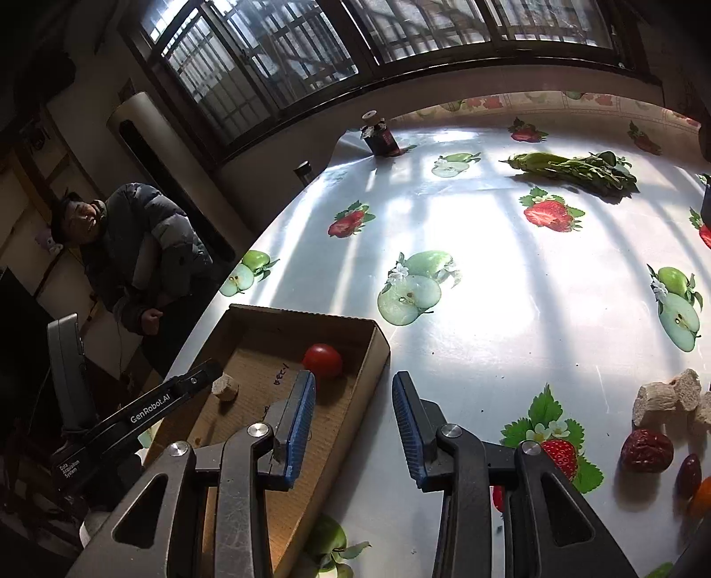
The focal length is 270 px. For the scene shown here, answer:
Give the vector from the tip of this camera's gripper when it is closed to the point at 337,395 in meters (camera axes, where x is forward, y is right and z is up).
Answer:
(0.080, -0.012, -0.033)

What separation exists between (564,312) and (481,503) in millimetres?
182

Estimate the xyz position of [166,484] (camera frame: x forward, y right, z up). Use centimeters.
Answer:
(5.0, -5.0, -4.8)

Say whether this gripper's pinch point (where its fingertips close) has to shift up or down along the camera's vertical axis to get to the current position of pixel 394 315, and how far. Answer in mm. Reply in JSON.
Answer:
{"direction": "up", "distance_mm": 30}

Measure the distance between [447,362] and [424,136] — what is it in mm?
490

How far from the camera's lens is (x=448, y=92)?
0.790 meters

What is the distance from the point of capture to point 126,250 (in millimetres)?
713

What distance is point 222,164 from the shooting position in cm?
155.4

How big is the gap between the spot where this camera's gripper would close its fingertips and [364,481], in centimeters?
8.6

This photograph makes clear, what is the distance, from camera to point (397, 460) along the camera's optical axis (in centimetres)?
15.9

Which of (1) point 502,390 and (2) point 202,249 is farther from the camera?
(2) point 202,249

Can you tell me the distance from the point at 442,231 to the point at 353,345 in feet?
0.515

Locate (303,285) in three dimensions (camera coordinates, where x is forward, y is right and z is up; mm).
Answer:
(326, -57, 27)

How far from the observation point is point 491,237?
0.785 feet

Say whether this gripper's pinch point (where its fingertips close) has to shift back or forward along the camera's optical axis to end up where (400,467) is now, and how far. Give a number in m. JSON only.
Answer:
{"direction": "forward", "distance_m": 0.025}

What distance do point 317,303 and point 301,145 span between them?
1.334 meters

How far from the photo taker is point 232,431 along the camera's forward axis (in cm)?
22.6

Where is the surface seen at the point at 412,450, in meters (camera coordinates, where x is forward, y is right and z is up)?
(0.072, 0.018, -0.043)

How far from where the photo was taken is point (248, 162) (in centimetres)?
148.4

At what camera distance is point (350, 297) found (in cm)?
27.6

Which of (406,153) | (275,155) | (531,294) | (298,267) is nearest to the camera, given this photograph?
(531,294)

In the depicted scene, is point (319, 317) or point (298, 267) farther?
point (298, 267)

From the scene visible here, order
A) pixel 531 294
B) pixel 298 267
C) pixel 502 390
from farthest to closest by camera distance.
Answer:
pixel 298 267, pixel 531 294, pixel 502 390

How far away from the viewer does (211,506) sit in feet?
0.598

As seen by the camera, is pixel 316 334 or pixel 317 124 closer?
pixel 316 334

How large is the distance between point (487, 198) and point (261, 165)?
1.580 metres

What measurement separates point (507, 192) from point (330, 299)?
0.817 feet
